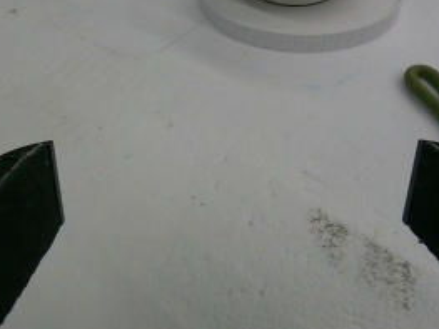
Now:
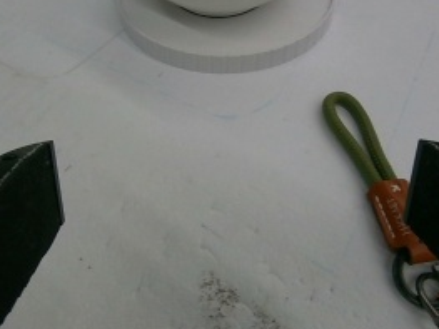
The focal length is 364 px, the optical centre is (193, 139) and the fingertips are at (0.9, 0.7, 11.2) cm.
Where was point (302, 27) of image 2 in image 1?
[377, 12]
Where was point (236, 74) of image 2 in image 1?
[316, 53]
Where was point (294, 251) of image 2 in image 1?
[396, 194]
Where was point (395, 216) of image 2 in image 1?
out of view
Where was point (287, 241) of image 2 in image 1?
[388, 186]
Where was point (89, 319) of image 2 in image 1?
[207, 246]
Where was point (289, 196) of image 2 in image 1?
[383, 150]
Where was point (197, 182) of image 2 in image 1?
[293, 138]
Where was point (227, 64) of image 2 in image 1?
[310, 42]
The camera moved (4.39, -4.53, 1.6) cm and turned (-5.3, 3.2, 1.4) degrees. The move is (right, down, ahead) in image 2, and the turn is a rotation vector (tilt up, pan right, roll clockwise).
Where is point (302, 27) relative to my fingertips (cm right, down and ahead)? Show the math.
Same point in image 1: (377, 12)
Lens distortion: small
With the camera's turn undone = (377, 12) rotated by (5.3, -3.2, -1.4) degrees = (355, -28)
Disparity in y = -28 - 27 = -55 px
Pixels from centre = -28 - 139 = -167 px
Depth = (focal length * move down - pixels from centre * move ahead) / disparity = (364 * (-4.53) - (-167) * 1.6) / (-55) = (-1648.92 - (-267.2)) / (-55) = -1381.72 / (-55) = 25.1 cm
Right of the camera = (x - centre x) * depth / focal length = (302 - 193) * 25.1 / 364 = 7.5 cm
Down from the camera = (y - centre y) * depth / focal length = (27 - 139) * 25.1 / 364 = -7.7 cm
Offset = (right, down, depth) - fingertips = (7.5, -7.7, 25.1) - (0.9, 0.7, 11.2) = (6.6, -8.4, 13.9) cm
Would the fingertips close on that exact spot? no
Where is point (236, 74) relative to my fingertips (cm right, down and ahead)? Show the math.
Same point in image 1: (316, 53)
Lens distortion: small
With the camera's turn undone = (316, 53) rotated by (5.3, -3.2, -1.4) degrees = (294, 16)
Disparity in x = 294 - 236 = 58 px
Pixels from centre = 294 - 193 = 101 px
Depth = (focal length * move right - pixels from centre * move ahead) / disparity = (364 * 4.39 - 101 * 1.6) / 58 = (1597.96 - 161.6) / 58 = 1436.36 / 58 = 24.8 cm
Right of the camera = (x - centre x) * depth / focal length = (236 - 193) * 24.8 / 364 = 2.9 cm
Down from the camera = (y - centre y) * depth / focal length = (74 - 139) * 24.8 / 364 = -4.4 cm
Offset = (right, down, depth) - fingertips = (2.9, -4.4, 24.8) - (0.9, 0.7, 11.2) = (2.0, -5.1, 13.6) cm
Would the fingertips close on that exact spot? no
